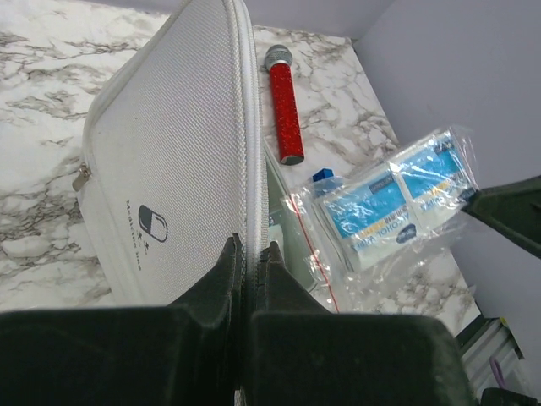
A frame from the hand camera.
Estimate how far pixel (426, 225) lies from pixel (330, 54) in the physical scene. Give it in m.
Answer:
About 0.656 meters, straight-line.
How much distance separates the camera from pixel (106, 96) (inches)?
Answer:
Looks like 9.9 inches.
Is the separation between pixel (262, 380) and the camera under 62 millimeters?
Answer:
yes
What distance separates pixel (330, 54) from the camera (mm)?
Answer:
That's 747 millimeters.
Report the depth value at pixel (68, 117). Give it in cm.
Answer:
It's roughly 40.8 centimeters from the lens.
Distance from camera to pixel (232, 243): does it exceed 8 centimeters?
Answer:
yes
